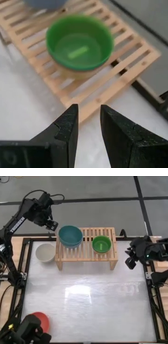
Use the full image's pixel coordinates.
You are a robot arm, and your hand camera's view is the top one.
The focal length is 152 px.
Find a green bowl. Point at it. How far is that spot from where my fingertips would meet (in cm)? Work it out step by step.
Where the fingertips would meet: pixel (90, 110), depth ~ 10.9 cm
Green bowl: pixel (80, 43), depth ~ 30.6 cm
Forward = object depth - fingertip depth = 30.6 - 10.9 = 19.7 cm
Right of the fingertips ~ -0.2 cm
Down from the fingertips ~ -10.3 cm
Total distance = sqrt(forward**2 + right**2 + down**2) = sqrt(19.7**2 + (-0.2)**2 + (-10.3)**2) = 22.2 cm
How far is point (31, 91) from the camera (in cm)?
48.0
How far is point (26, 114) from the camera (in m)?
0.448
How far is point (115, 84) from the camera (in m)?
0.307
